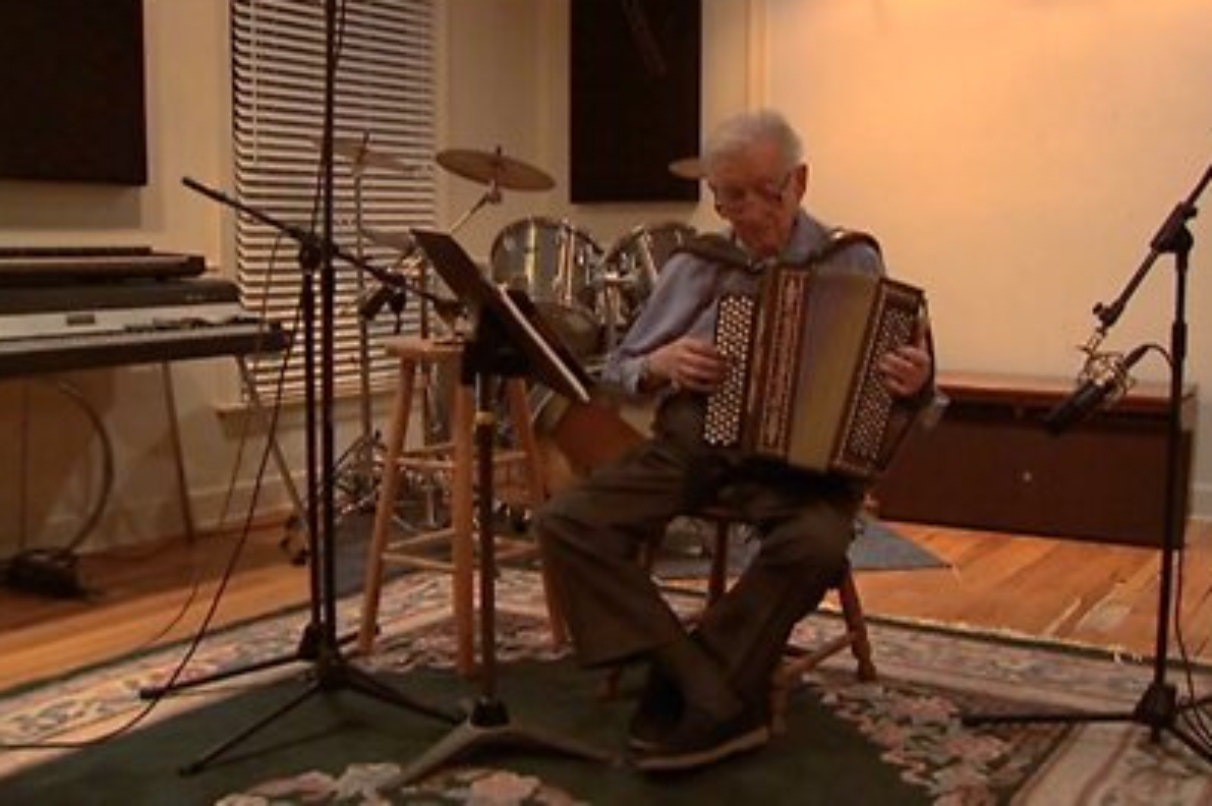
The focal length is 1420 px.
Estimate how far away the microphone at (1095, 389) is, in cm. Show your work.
Edges: (1044, 424), (1156, 345)
True span parallel to the image plane: about 24.4 cm
Span in pixels = sqrt((1156 - 1044)^2 + (424 - 345)^2) = 137 px
Distance from the camera = focal length * true span / span in pixels = 1420 * 24.4 / 137 = 252.9 cm
